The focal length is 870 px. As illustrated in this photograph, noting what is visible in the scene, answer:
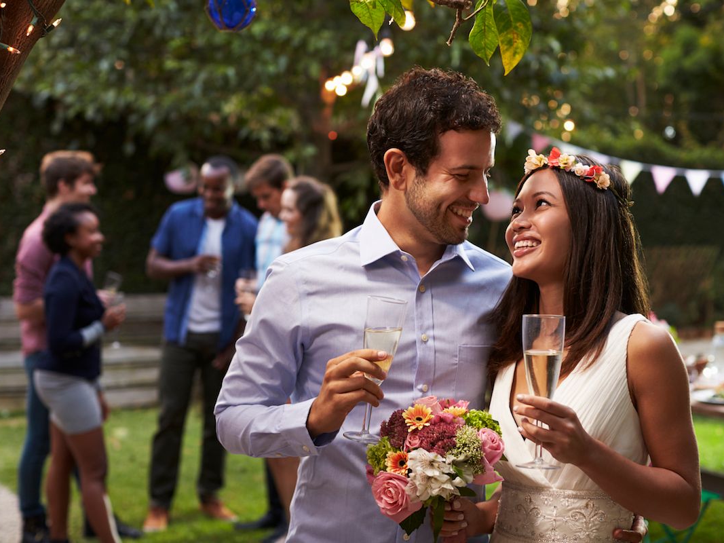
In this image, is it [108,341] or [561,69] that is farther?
[108,341]

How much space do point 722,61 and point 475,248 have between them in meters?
17.7

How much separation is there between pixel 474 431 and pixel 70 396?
3103mm

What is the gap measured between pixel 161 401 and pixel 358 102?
11.3 ft

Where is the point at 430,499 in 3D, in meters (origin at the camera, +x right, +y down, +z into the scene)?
(0.15, 0.50, 1.88)

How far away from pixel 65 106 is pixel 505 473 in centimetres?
837

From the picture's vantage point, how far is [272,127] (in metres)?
10.8

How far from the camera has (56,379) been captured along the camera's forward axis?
4465mm

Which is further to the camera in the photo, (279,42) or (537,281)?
(279,42)

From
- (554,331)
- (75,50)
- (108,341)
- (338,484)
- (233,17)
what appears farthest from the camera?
(108,341)

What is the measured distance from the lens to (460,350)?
2.29 metres

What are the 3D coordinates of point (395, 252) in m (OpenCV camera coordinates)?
(0.09, -0.05, 2.32)

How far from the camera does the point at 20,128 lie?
9832 mm

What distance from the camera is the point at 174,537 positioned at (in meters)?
5.36

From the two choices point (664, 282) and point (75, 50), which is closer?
point (75, 50)

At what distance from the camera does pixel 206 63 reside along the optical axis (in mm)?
7597

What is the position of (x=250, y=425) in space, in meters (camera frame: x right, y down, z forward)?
(-0.28, 0.38, 2.15)

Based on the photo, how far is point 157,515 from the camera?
556cm

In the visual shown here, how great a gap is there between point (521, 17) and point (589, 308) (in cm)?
80

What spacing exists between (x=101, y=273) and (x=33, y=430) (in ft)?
17.9

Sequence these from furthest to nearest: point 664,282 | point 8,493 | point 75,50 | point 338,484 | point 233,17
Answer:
1. point 664,282
2. point 75,50
3. point 8,493
4. point 233,17
5. point 338,484

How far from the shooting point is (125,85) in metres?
7.69

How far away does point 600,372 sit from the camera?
85.3 inches
